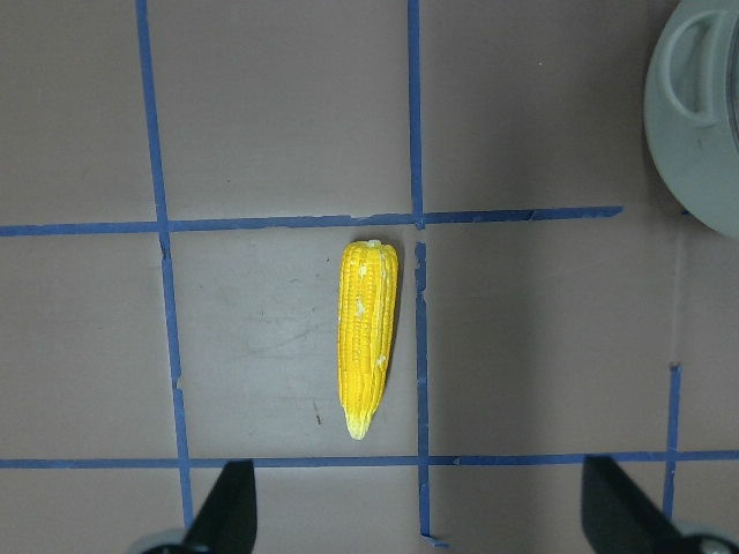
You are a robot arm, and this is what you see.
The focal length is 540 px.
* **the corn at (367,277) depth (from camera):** 44.8 cm
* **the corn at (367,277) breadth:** 4.6 cm
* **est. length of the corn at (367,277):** 18.3 cm
